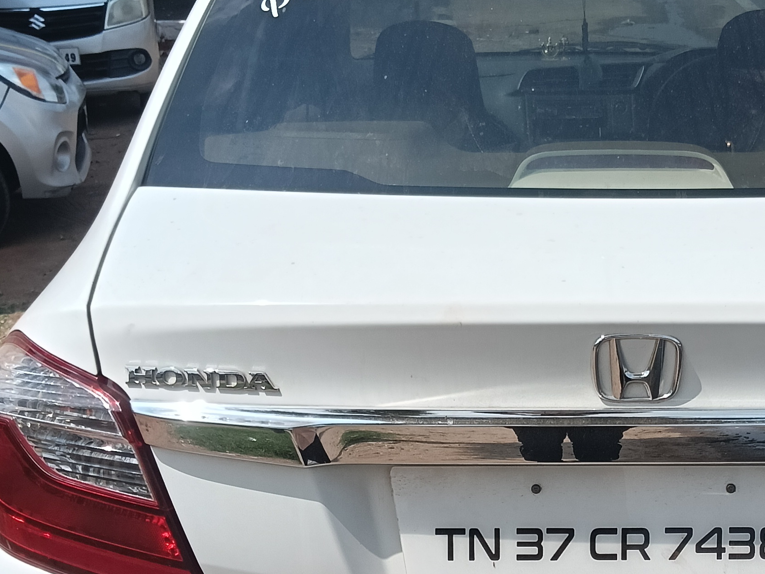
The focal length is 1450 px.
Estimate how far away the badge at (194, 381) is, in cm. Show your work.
Edges: (128, 375), (273, 383)
Physical size: about 16.4 cm
Apparent size = sqrt((273 - 128)^2 + (383 - 375)^2) = 145 px
Depth = focal length * physical size / apparent size = 1450 * 16.4 / 145 = 164.0 cm
